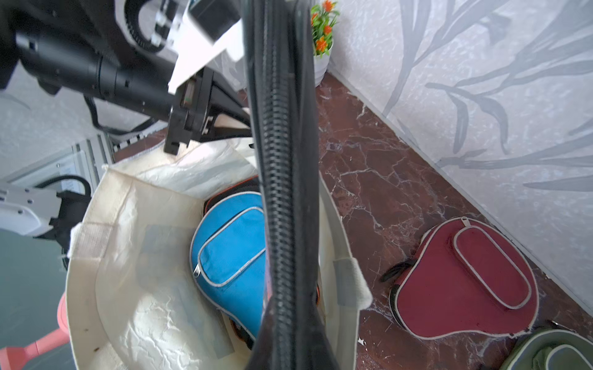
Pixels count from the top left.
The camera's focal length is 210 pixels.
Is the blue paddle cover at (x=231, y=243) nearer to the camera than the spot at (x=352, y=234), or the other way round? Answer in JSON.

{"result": "blue paddle cover at (x=231, y=243)"}

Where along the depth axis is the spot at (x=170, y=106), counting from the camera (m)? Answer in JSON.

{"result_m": 0.204}

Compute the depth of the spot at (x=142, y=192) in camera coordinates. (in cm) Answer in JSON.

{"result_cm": 29.9}

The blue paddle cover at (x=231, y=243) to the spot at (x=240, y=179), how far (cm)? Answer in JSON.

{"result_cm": 12.8}

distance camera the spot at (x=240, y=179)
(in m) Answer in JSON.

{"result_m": 0.441}

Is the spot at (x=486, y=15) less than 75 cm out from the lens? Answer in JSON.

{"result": true}

